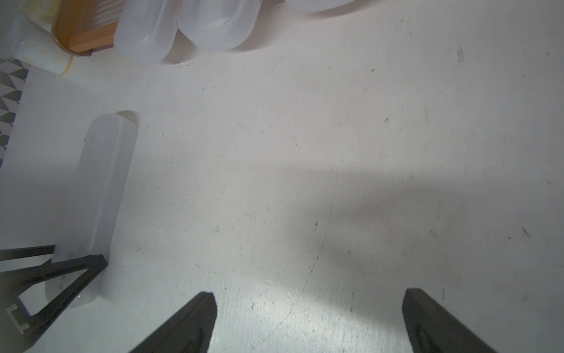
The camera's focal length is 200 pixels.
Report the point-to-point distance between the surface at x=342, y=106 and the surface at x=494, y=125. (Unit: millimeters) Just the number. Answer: 90
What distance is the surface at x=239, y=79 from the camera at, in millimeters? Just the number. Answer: 198
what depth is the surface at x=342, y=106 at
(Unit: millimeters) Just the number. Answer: 151
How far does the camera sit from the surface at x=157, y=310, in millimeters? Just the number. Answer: 189
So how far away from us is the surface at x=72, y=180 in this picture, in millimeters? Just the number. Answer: 290
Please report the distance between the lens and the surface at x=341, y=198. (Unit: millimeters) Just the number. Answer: 139
